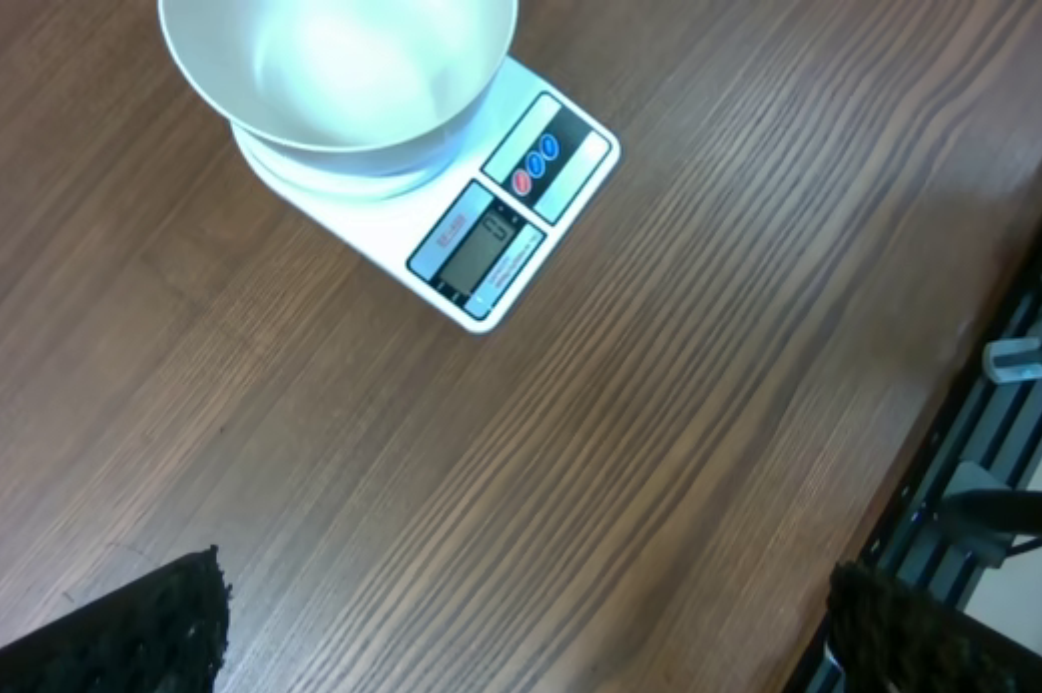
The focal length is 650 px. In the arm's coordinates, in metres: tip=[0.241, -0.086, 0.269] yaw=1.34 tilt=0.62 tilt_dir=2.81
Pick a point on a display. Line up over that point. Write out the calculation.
Display: pixel (493, 231)
Where the gripper would land: (504, 499)
Gap right in the picture ≈ -0.008 m
Gap up in the picture ≈ 0.154 m
Picture right, in the arm's axes = (cos(yaw), sin(yaw)) = (cos(1.34), sin(1.34)) = (0.229, 0.973)
Picture up, in the arm's axes = (-sin(yaw), cos(yaw)) = (-0.973, 0.229)
Move = gap right × picture right + gap up × picture up = -0.008 × (0.229, 0.973) + 0.154 × (-0.973, 0.229) = (-0.152, 0.027) m
New position = tip + move = (0.241, -0.086) + (-0.152, 0.027) = (0.089, -0.059) m
Distance to move = √((-0.152)² + 0.027²) = 0.154 m
Already lined up (within 0.02 m)? 0.154 ≥ 0.02, so no
